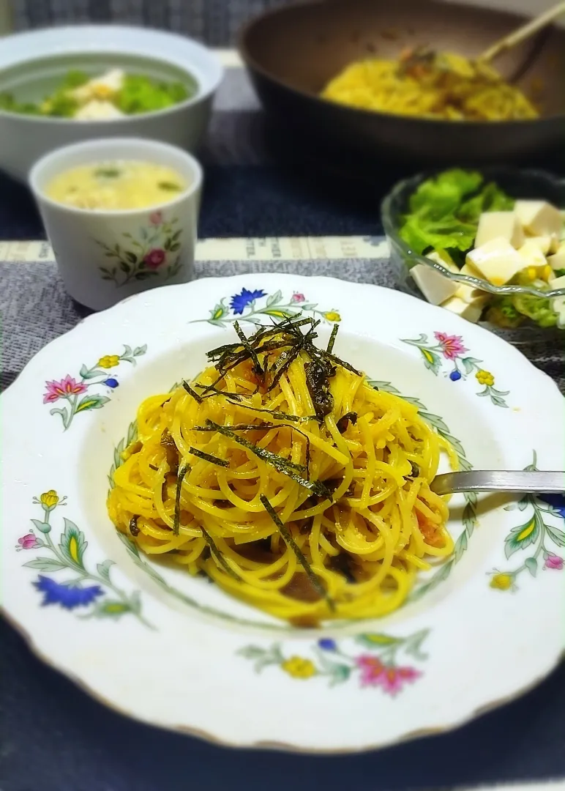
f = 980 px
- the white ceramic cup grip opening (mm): 85
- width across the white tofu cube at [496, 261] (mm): 21
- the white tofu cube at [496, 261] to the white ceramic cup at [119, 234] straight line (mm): 174
